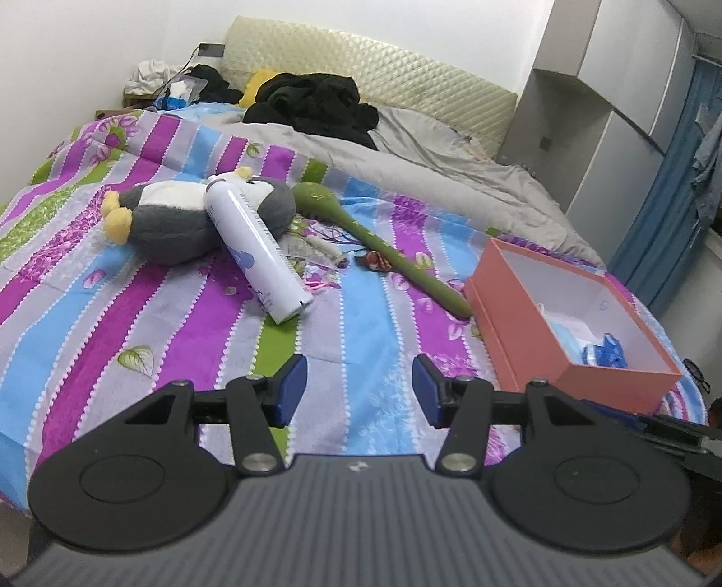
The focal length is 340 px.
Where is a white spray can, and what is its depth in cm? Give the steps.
Pixel: (256, 252)
Edges: (233, 258), (272, 235)
Size in the image = sqrt((272 - 233)^2 + (258 - 235)^2) = 45 px
Real size: about 6.2 cm
Depth = focal length * real size / size in the image = 340 * 6.2 / 45 = 46.8 cm
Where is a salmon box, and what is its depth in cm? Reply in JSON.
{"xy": [533, 352], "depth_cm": 40.2}
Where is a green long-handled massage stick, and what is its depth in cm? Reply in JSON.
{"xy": [384, 252], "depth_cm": 64.0}
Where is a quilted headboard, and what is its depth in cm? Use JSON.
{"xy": [384, 81], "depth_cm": 182.8}
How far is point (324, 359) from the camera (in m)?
0.41
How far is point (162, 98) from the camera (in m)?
1.41
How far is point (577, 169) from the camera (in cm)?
183.7
